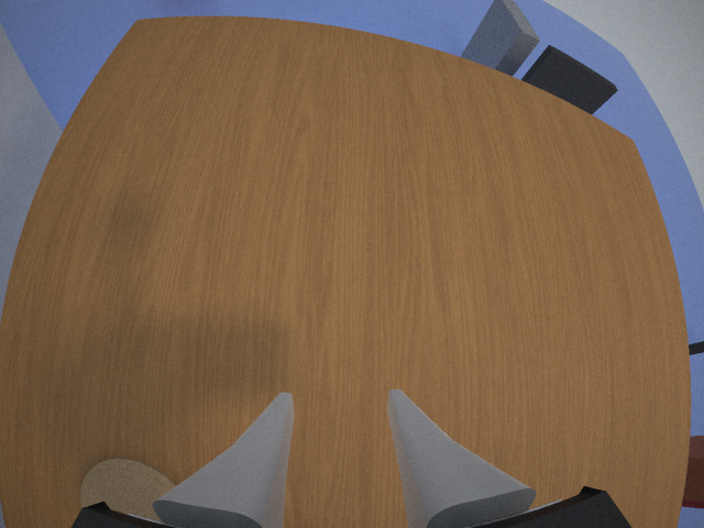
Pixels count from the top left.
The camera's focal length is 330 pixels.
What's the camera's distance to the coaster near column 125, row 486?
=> 0.155 metres
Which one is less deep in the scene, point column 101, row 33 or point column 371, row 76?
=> point column 371, row 76
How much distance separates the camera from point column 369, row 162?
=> 0.281 metres
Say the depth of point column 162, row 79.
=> 0.266 metres
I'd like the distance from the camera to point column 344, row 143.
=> 0.282 metres
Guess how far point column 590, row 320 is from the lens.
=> 0.285 metres
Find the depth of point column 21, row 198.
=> 0.387 metres
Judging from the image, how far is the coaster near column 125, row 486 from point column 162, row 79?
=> 0.360 metres
